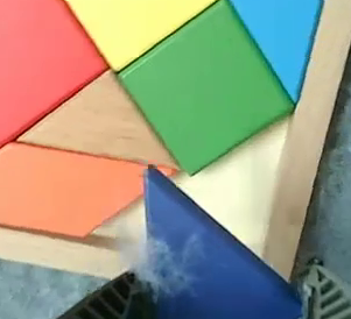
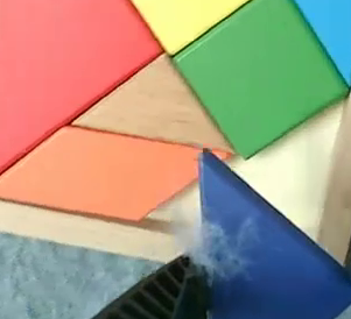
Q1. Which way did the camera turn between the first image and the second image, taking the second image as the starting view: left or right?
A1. right

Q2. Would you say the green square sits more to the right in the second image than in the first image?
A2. yes

